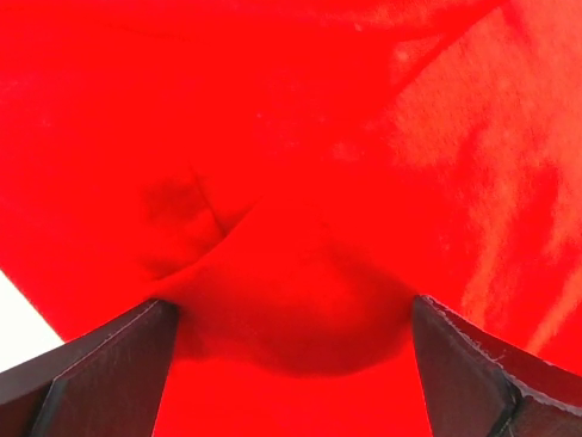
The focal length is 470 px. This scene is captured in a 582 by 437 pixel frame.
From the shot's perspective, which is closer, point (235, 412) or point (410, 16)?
point (410, 16)

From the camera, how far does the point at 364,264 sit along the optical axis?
0.457 feet

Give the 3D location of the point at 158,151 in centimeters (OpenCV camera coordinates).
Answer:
(-3.7, -1.9, 13.2)

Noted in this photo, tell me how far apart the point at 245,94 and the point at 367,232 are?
52 mm

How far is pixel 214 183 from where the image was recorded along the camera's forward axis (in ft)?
0.440

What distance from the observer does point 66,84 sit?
126mm

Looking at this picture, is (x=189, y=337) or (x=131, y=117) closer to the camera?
(x=131, y=117)

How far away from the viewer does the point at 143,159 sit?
5.18 inches

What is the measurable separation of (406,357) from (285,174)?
7.7cm

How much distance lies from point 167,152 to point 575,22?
5.06 inches

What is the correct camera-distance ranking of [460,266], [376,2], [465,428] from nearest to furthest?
[465,428] → [376,2] → [460,266]

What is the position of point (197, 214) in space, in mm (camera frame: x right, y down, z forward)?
(-27, -1, 136)

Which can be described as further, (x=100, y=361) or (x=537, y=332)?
(x=537, y=332)

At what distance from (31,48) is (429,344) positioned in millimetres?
130

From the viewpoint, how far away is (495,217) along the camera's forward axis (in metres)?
0.146

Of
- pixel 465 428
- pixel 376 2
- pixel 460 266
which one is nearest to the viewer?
pixel 465 428

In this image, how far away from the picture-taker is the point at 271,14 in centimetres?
12.3

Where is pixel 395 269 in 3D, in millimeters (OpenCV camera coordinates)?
(32, 16, 142)

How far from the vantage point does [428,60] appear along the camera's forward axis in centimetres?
13.2

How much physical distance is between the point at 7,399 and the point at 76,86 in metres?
0.084

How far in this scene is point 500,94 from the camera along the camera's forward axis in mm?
138

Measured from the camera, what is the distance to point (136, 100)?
12.9cm
